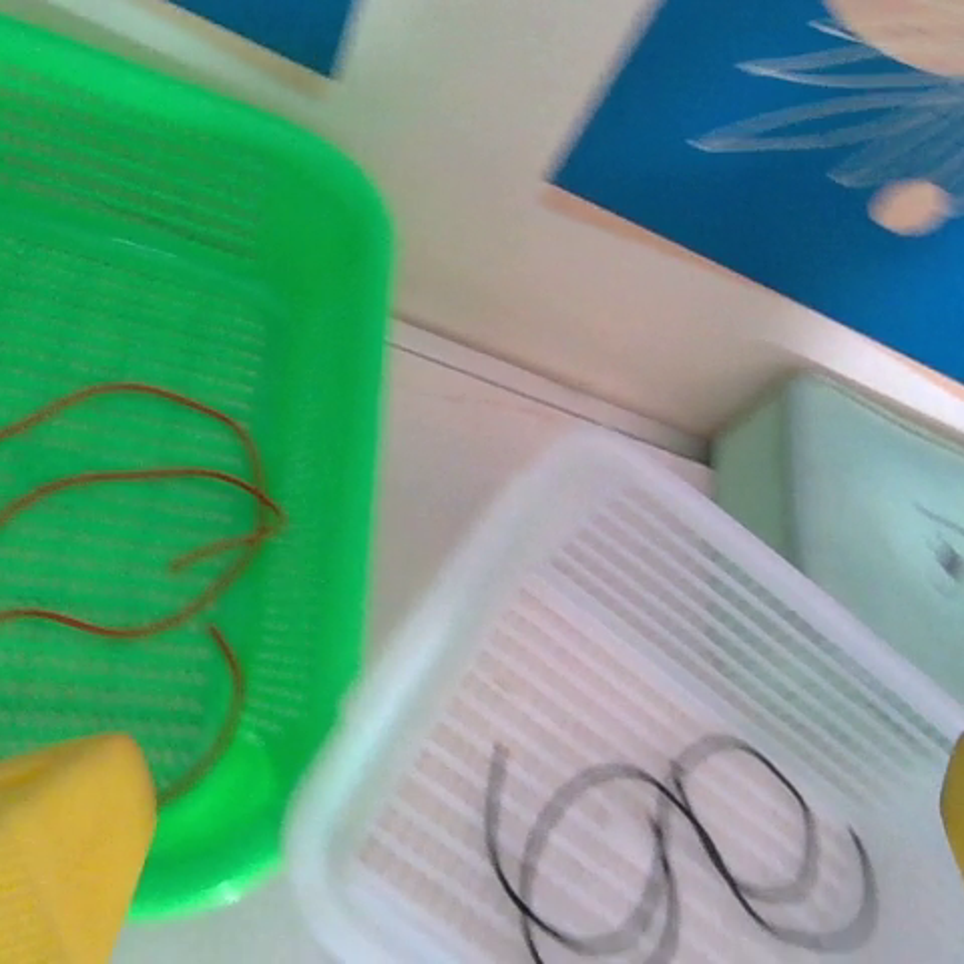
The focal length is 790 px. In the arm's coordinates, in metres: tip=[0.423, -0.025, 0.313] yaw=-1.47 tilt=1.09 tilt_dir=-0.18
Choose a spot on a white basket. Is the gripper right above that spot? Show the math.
White basket: pixel (607, 623)
Where the gripper would land: (202, 924)
Offset right in the image ≈ 0.190 m
Offset up in the image ≈ 0.160 m
Image right, in the arm's axes = (cos(yaw), sin(yaw)) = (cos(-1.47), sin(-1.47)) = (0.101, -0.995)
Image up, in the arm's axes = (-sin(yaw), cos(yaw)) = (0.995, 0.101)
Move = offset right * image right + offset up * image up = 0.190 * (0.101, -0.995) + 0.160 * (0.995, 0.101) = (0.178, -0.173) m
New position = tip + move = (0.423, -0.025) + (0.178, -0.173) = (0.601, -0.198) m
Distance to move = sqrt(0.178^2 + (-0.173)^2) = 0.248 m
Lined up (within 0.02 m)? 0.248 >= 0.02, so no
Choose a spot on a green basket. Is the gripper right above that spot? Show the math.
Green basket: pixel (103, 221)
Where the gripper would land: (202, 924)
Offset right in the image ≈ -0.127 m
Offset up in the image ≈ 0.333 m
Image right, in the arm's axes = (cos(yaw), sin(yaw)) = (cos(-1.47), sin(-1.47)) = (0.101, -0.995)
Image up, in the arm's axes = (-sin(yaw), cos(yaw)) = (0.995, 0.101)
Move = offset right * image right + offset up * image up = -0.127 * (0.101, -0.995) + 0.333 * (0.995, 0.101) = (0.319, 0.160) m
New position = tip + move = (0.423, -0.025) + (0.319, 0.160) = (0.742, 0.135) m
Distance to move = sqrt(0.319^2 + 0.160^2) = 0.357 m
Lined up (within 0.02 m)? 0.357 >= 0.02, so no
